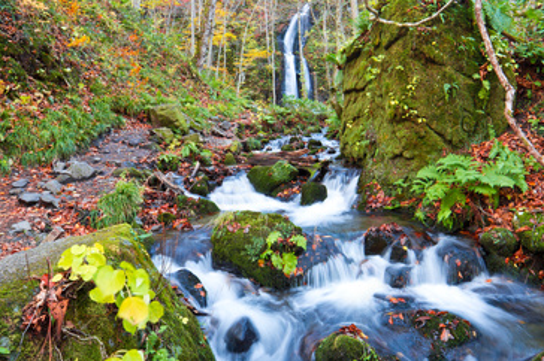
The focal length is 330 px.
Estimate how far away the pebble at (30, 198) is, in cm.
504.5
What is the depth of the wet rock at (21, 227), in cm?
444.1
